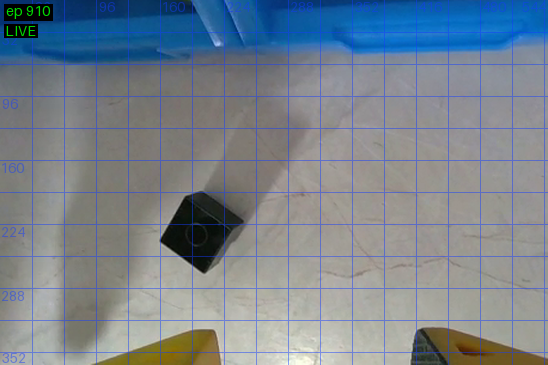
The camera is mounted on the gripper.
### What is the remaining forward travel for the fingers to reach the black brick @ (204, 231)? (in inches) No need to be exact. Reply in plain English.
Estimated 6 in.

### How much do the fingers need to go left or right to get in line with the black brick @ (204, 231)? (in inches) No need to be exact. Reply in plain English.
Best guess: 2 in left.

